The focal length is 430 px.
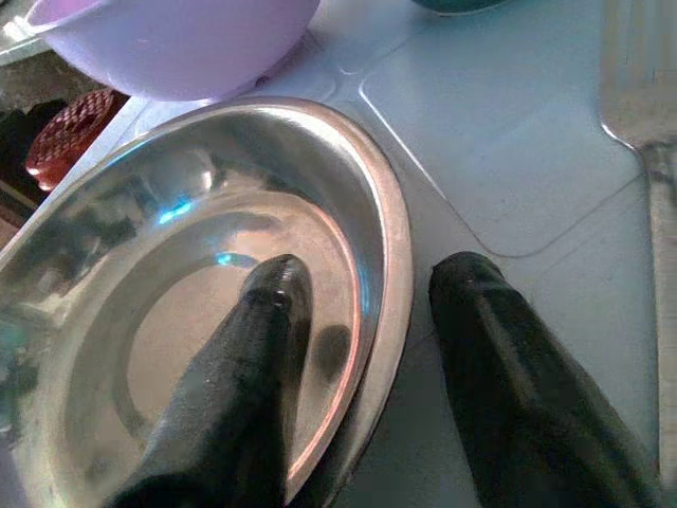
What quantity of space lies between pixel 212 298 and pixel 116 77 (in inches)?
3.94

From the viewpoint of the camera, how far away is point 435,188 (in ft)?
0.402

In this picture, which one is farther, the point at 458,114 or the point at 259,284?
the point at 458,114

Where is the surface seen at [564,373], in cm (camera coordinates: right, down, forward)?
(3.4, 1.9, 6.4)

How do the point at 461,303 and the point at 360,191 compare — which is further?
the point at 360,191

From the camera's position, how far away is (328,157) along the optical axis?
0.403 ft

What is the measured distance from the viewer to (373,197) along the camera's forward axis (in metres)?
0.104

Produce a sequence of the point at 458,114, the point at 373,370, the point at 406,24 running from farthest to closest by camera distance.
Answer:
the point at 406,24 → the point at 458,114 → the point at 373,370

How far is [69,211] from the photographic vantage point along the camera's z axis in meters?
0.162

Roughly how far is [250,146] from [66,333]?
9.6 cm

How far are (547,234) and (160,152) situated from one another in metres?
0.136

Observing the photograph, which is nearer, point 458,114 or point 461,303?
point 461,303

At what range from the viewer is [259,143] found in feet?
0.480

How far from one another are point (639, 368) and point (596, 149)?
57 mm

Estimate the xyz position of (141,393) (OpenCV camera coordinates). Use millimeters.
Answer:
(-64, 47, 139)

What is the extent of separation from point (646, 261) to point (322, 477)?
0.077m

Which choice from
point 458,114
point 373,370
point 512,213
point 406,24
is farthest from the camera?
point 406,24

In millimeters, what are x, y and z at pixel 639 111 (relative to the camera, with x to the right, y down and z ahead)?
(75, -34, 106)

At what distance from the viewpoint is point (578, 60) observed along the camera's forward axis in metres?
0.126

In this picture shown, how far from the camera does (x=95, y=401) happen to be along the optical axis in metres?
0.141

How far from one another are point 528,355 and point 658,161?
0.217 ft

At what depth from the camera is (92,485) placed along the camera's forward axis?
12.2 centimetres

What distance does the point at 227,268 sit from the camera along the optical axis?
0.505 feet
